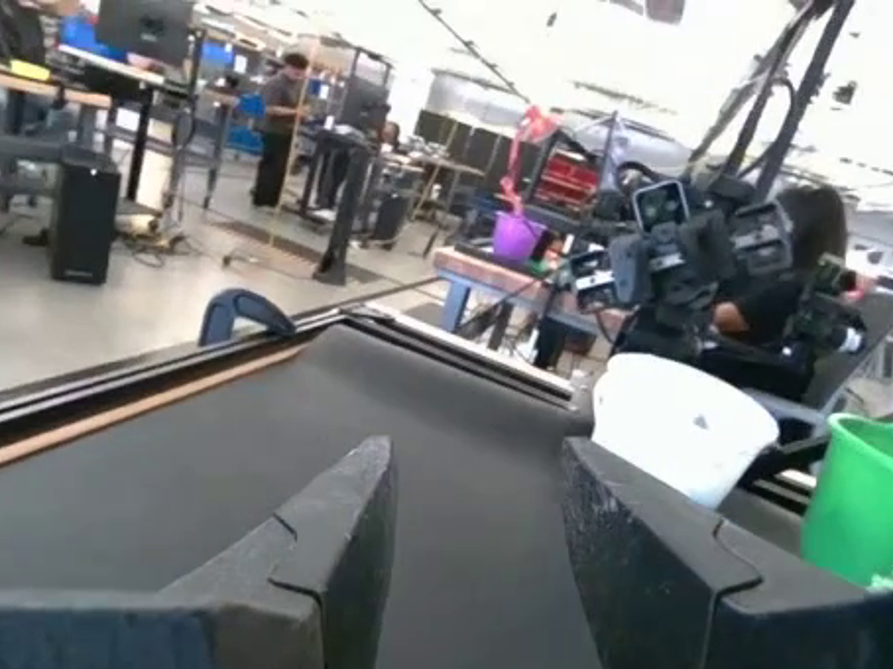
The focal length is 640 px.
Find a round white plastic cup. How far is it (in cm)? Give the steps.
Location: (687, 429)
Opposite edges: (600, 377), (748, 463)
Span in the image = √((748 − 600)² + (463 − 377)²) = 171 px
Physical span ≈ 13.9 cm
Distance from the camera = focal length × physical span / span in the image = 640 × 13.9 / 171 = 52.0 cm
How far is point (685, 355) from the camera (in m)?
0.694
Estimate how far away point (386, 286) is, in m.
4.799
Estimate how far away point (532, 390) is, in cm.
78.5
